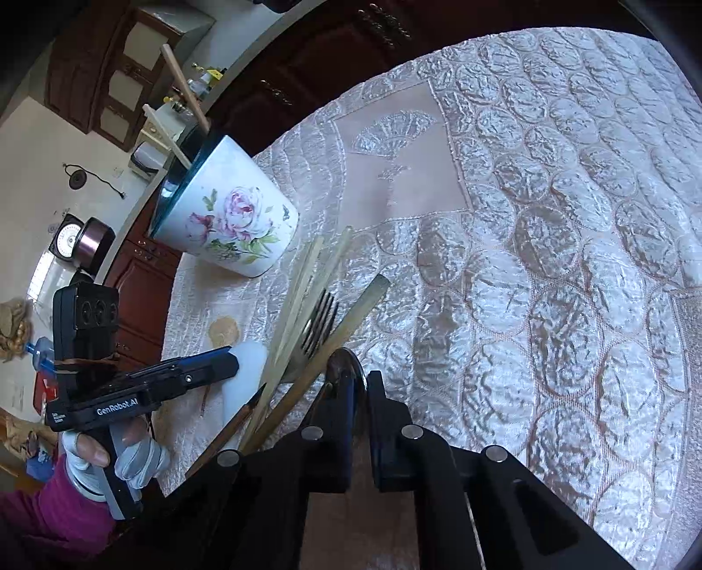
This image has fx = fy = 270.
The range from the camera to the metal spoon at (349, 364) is 13.1 cm.
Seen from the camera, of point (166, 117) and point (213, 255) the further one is point (166, 117).
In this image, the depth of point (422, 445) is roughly 7.0 cm.
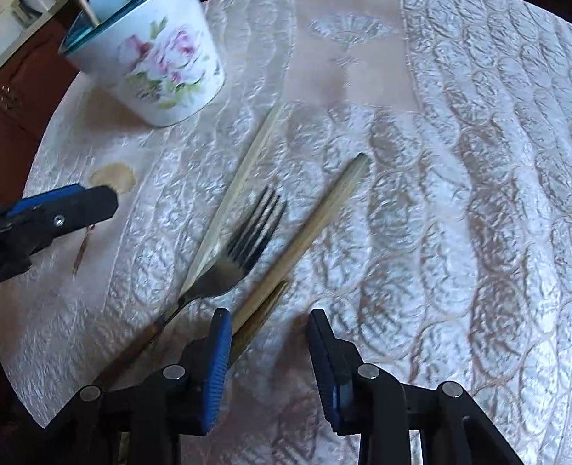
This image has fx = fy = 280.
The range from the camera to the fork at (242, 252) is 14.5 cm.
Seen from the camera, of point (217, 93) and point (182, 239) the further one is point (217, 93).
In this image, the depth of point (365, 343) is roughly 11.1 cm.
